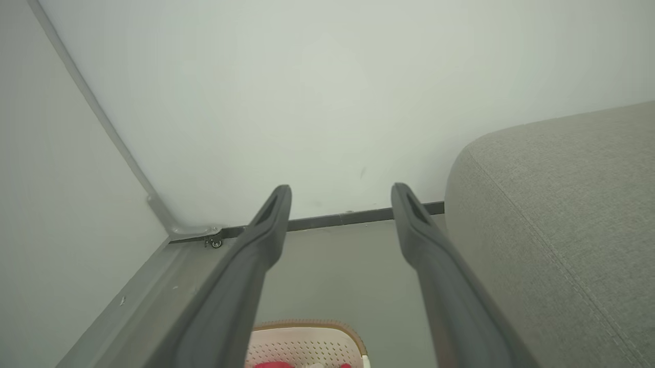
<question>From the seat at column 552, row 215, how far is the point at column 158, row 93 in inches? Reply in plain English.</question>
<answer>My estimate is 36.5 in.</answer>
<question>From the point at column 502, row 95, how far is the basket at column 307, row 343 in inches? Reply in plain English.</question>
<answer>My estimate is 28.1 in.</answer>
<question>From the point at column 274, row 230, how far is the point at column 596, row 181 in inches? Reply in plain English.</question>
<answer>My estimate is 15.0 in.</answer>
<question>From the point at column 584, row 335, how far is the point at column 107, row 121 in inches? Reply in plain English.</question>
<answer>My estimate is 45.3 in.</answer>
<question>By what amount is the basket at column 307, row 343 deeper than the point at column 596, row 181 in inches? Reply in plain English.</question>
<answer>8.2 in, approximately.</answer>
<question>Give the depth of the seat at column 552, row 215 relative to the camera. Answer in inches. Reply in plain English.</question>
<answer>Somewhere near 10.9 in.</answer>
<question>Looking at this photo, is the point at column 261, row 112 or the point at column 274, row 230 farther from where the picture was taken? Reply in plain English.</question>
<answer>The point at column 261, row 112.</answer>
<question>Taking 10 in as the threshold, is the point at column 107, row 121 beyond it from the camera?</question>
<answer>yes</answer>
